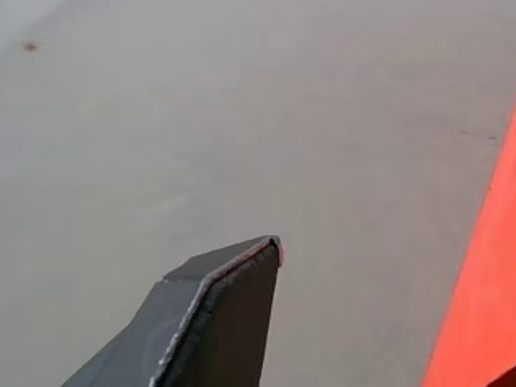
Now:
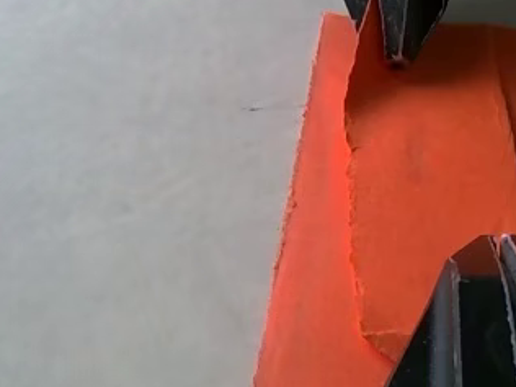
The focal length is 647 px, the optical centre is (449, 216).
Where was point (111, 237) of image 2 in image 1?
[396, 195]
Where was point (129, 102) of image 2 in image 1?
[402, 123]
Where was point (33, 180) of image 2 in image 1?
[356, 154]
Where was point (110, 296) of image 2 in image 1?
[396, 224]
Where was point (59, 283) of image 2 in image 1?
[372, 211]
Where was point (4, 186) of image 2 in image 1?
[342, 154]
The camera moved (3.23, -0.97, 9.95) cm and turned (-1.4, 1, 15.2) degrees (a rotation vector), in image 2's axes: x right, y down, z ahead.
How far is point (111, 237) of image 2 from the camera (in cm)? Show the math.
Match in image 1: (396, 195)
Lens distortion: small
Corrected for the turn = (396, 195) rotated by (1.4, -1, -15.2) degrees = (379, 195)
Shift in x = 379 − 111 = 268 px
Pixels from centre = 379 − 449 = -70 px
Depth = (focal length × move right − pixels from centre × move ahead) ÷ shift = (647 × 3.23 − (-70) × 9.95) ÷ 268 = (2089.81 − (-696.5)) ÷ 268 = 2786.31 ÷ 268 = 10.4 cm
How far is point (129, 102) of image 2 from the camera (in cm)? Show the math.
Match in image 1: (402, 123)
Lens distortion: small
Corrected for the turn = (402, 123) rotated by (1.4, -1, -15.2) degrees = (366, 124)
Shift in x = 366 − 129 = 237 px
Pixels from centre = 366 − 449 = -83 px
Depth = (focal length × move right − pixels from centre × move ahead) ÷ shift = (647 × 3.23 − (-83) × 9.95) ÷ 237 = (2089.81 − (-825.85)) ÷ 237 = 2915.66 ÷ 237 = 12.3 cm
